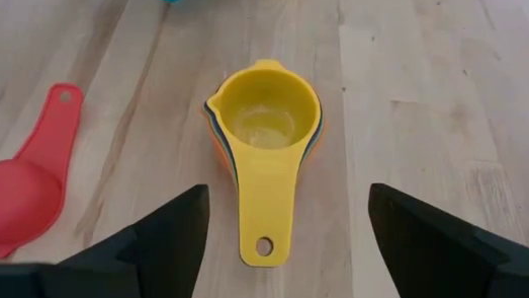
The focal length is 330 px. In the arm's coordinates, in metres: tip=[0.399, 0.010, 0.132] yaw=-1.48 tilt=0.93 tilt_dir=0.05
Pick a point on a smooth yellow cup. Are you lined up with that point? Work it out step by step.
Smooth yellow cup: pixel (262, 109)
Spot straight below the gripper: (265, 259)
Error right in the picture ≈ 0.000 m
Error up in the picture ≈ 0.115 m
Picture right, in the arm's axes = (cos(yaw), sin(yaw)) = (cos(-1.48), sin(-1.48)) = (0.091, -0.996)
Picture up, in the arm's axes = (-sin(yaw), cos(yaw)) = (0.996, 0.091)
Move = error right * picture right + error up * picture up = 0.000 * (0.091, -0.996) + 0.115 * (0.996, 0.091) = (0.115, 0.010) m
Goal = tip + move = (0.399, 0.010) + (0.115, 0.010) = (0.514, 0.020) m
Length of the move = sqrt(0.115^2 + 0.010^2) = 0.115 m
Lined up (within 0.02 m)? 0.115 >= 0.02, so no
